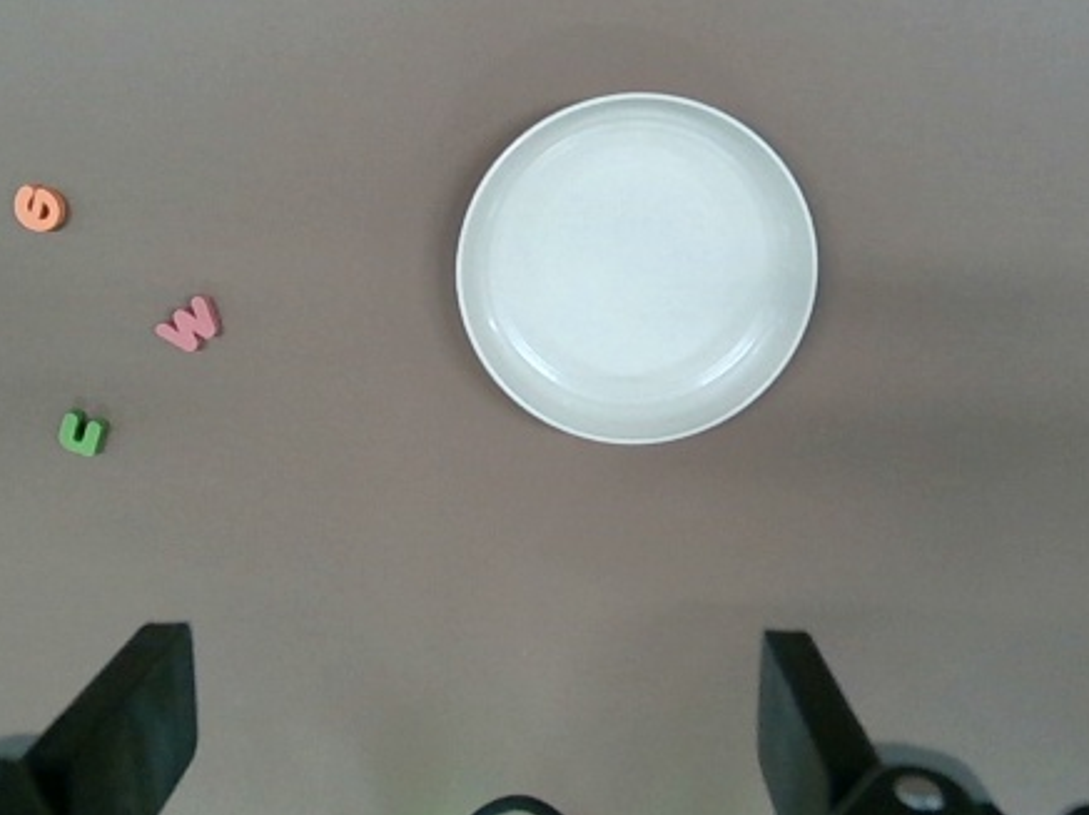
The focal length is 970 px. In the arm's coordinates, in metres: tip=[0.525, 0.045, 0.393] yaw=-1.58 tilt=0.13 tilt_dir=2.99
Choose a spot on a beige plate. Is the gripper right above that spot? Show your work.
Beige plate: pixel (636, 270)
Spot straight below the gripper: (535, 241)
Offset right in the picture: about 0.057 m
Offset up in the picture: about -0.018 m
Picture right, in the arm's axes = (cos(yaw), sin(yaw)) = (cos(-1.58), sin(-1.58)) = (-0.009, -1.000)
Picture up, in the arm's axes = (-sin(yaw), cos(yaw)) = (1.000, -0.009)
Move = offset right * picture right + offset up * picture up = 0.057 * (-0.009, -1.000) + (-0.018) * (1.000, -0.009) = (-0.019, -0.057) m
Target = tip + move = (0.525, 0.045) + (-0.019, -0.057) = (0.506, -0.012) m
Length of the move = sqrt((-0.019)^2 + (-0.057)^2) = 0.060 m
Lined up (within 0.02 m)? 0.060 >= 0.02, so no
